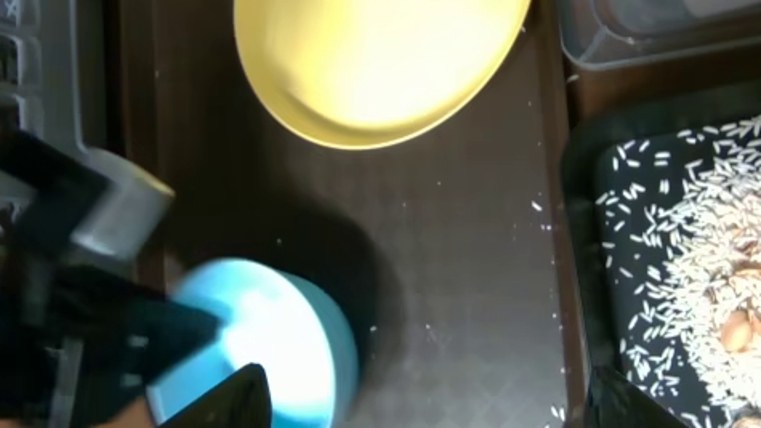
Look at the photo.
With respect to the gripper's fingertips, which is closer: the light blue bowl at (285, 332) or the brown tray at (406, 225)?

the brown tray

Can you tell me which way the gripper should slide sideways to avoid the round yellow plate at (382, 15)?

right

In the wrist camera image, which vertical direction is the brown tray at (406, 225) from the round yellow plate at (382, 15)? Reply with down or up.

down

